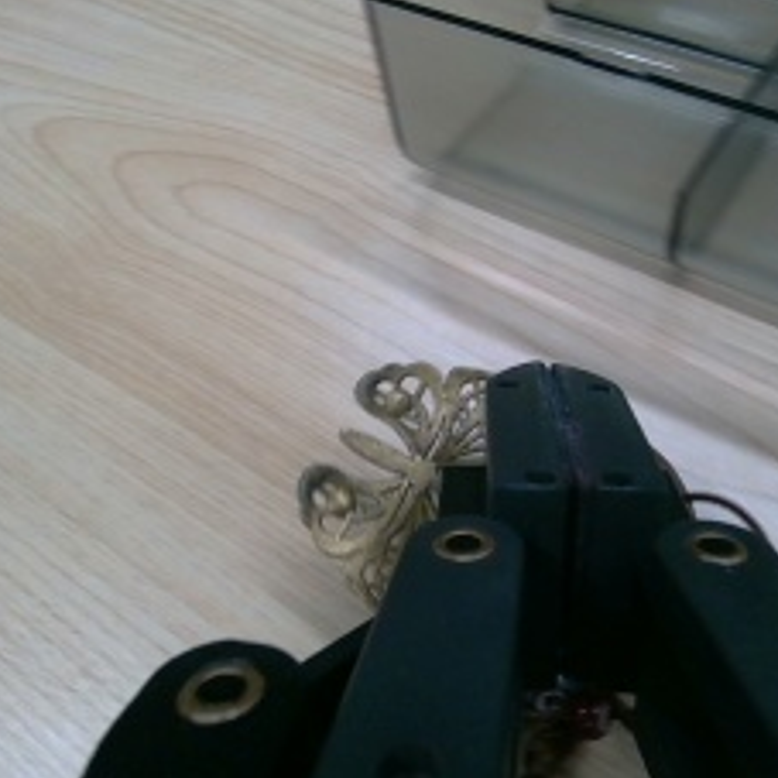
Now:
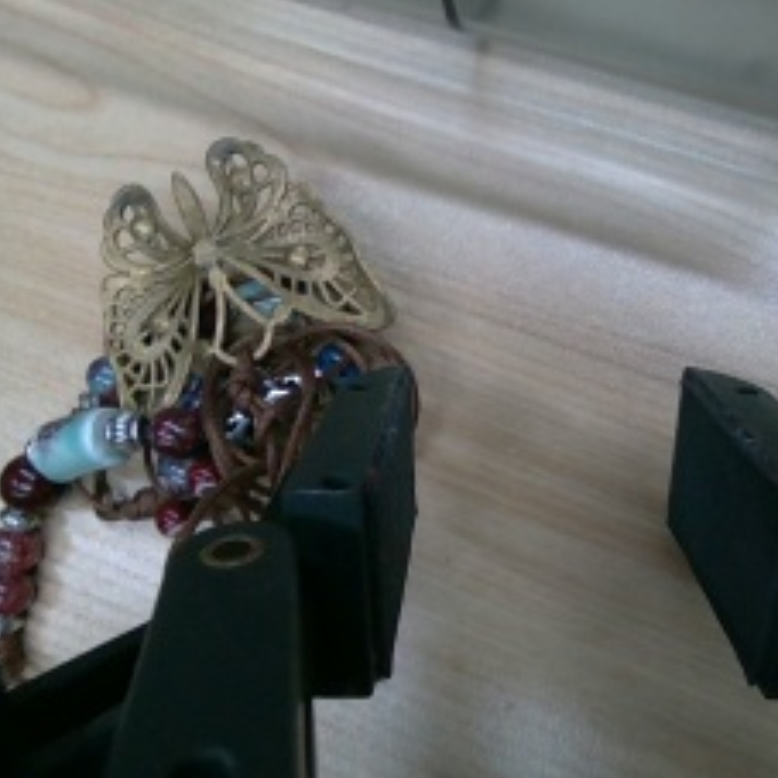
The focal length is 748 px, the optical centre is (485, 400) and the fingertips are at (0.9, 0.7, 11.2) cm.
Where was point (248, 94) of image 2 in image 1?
[740, 408]
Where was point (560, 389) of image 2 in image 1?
out of view
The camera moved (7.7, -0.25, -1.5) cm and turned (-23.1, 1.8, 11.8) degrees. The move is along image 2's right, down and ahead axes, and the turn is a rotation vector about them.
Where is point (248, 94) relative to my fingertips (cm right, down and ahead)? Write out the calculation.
In image 1: (740, 408)
Lens distortion: small
Corrected for the turn = (740, 408) rotated by (23.1, -1.8, -11.8) degrees = (700, 37)
Parallax in x = 700 − 248 = 452 px
Pixels from centre = 700 − 485 = 215 px
Depth = (focal length × move right − pixels from centre × move ahead) ÷ parallax = (748 × 7.7 − 215 × (-1.5)) ÷ 452 = (5759.6 − (-322.5)) ÷ 452 = 6082.1 ÷ 452 = 13.5 cm
Right of the camera = (x − centre x) × depth ÷ focal length = (248 − 485) × 13.5 ÷ 748 = -4.3 cm
Down from the camera = (y − centre y) × depth ÷ focal length = (94 − 400) × 13.5 ÷ 748 = -5.5 cm
Offset = (right, down, depth) − fingertips = (-4.3, -5.5, 13.5) − (0.9, 0.7, 11.2) = (-5.2, -6.2, 2.3) cm
Between the fingers? no
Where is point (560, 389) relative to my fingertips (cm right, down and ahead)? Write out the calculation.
In image 1: out of view, so can't triangulate
Depth by eye ≈ 12.0 cm
Right of the camera = (x − centre x) × depth ÷ focal length = (560 − 485) × 12.0 ÷ 748 = 1.2 cm
Down from the camera = (y − centre y) × depth ÷ focal length = (389 − 400) × 12.0 ÷ 748 = -0.2 cm
Offset = (right, down, depth) − fingertips = (1.2, -0.2, 12.0) − (0.9, 0.7, 11.2) = (0.3, -0.9, 0.8) cm
Between the fingers? maybe
